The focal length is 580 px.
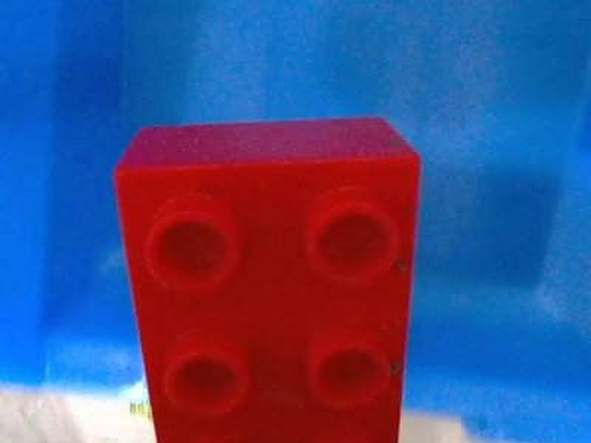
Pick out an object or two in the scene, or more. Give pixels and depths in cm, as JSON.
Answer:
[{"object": "held red brick", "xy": [269, 344], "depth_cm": 6.9}]

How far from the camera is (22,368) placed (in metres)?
0.120

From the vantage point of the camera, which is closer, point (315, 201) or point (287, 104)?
point (315, 201)

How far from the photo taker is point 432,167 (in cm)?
16.6

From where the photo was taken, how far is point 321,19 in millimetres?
159

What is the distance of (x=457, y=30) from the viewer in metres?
0.158

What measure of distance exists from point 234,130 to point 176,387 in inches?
1.29

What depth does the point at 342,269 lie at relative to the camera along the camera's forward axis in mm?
64

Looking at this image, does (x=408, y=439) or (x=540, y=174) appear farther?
(x=408, y=439)

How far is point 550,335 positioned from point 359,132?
0.104 meters

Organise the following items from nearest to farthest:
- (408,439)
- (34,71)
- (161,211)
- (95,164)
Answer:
1. (161,211)
2. (34,71)
3. (95,164)
4. (408,439)

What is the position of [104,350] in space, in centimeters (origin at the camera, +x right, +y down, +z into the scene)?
(-4.2, 2.9, 12.5)

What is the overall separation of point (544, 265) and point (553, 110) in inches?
1.70

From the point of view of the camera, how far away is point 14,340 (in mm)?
118

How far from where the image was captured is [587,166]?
15.7 centimetres

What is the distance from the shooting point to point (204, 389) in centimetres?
7.0

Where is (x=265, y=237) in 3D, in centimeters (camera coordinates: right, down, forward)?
(-0.3, 0.2, 6.4)

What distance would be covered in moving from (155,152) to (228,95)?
0.101 metres
